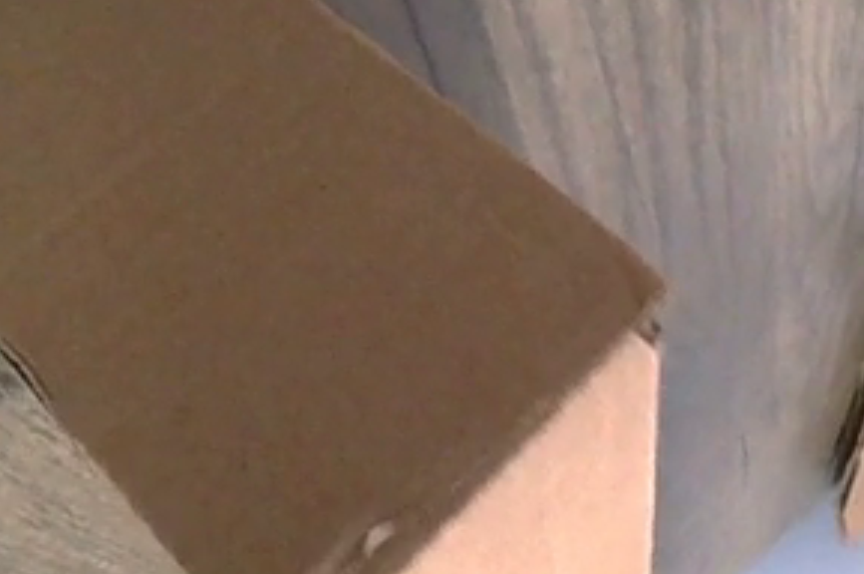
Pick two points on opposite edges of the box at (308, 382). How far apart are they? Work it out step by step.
True span ≈ 4.9 cm
Edge pixels: (141, 516), (551, 190)
Span in the image = √((551 - 141)² + (516 - 190)²) = 524 px
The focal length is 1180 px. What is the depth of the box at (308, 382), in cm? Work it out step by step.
Depth = focal length × true span / span in the image = 1180 × 4.9 / 524 = 11.0 cm
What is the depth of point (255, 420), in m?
0.11
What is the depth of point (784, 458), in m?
0.58
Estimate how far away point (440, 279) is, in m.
0.11
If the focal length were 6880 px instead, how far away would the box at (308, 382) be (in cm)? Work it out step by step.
Depth = focal length × true span / span in the image = 6880 × 4.9 / 524 = 64.3 cm
